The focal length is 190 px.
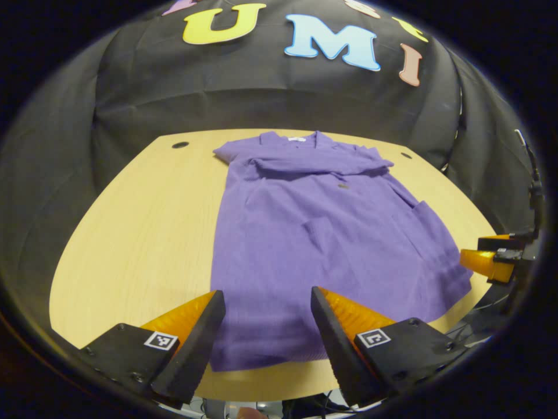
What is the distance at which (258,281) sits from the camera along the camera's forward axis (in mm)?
182

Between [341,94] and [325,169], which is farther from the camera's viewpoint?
[341,94]

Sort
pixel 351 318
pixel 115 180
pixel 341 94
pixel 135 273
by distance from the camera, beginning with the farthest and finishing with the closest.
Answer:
pixel 341 94 → pixel 115 180 → pixel 135 273 → pixel 351 318

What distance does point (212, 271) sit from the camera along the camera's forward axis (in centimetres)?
18.8

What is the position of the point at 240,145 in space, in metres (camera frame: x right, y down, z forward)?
(-0.093, -0.178, 0.424)

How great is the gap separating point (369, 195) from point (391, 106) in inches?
26.43

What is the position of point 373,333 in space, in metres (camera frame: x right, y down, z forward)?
(0.049, 0.069, 0.063)

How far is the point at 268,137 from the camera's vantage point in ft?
1.67

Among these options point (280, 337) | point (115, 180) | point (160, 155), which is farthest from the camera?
point (160, 155)

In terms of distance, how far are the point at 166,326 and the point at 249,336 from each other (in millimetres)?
90

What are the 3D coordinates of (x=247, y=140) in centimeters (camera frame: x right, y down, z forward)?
(-8.6, -22.3, 49.0)

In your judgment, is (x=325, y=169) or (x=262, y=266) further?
(x=325, y=169)

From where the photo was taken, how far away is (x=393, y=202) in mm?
312

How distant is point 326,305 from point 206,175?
34.4 cm

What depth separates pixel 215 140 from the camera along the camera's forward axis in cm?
53.9

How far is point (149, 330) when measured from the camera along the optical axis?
0.195ft

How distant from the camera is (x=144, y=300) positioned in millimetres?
145

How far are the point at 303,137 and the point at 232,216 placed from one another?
1.432 feet

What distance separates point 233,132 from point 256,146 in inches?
10.28

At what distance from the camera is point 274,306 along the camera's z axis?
160mm

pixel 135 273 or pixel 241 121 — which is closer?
pixel 135 273

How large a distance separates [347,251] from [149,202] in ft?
1.10

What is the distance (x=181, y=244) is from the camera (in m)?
0.22
